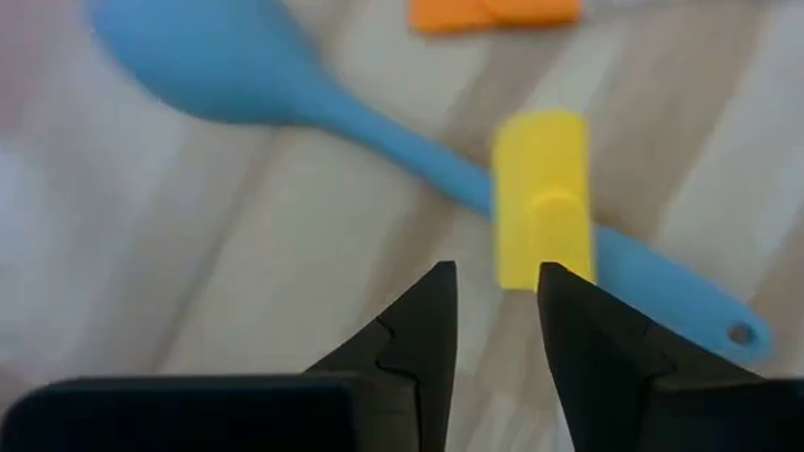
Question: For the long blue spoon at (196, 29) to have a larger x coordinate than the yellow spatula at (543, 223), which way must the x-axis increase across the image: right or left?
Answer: left

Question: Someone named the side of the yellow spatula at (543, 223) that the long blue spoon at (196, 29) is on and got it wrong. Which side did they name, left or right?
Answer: right

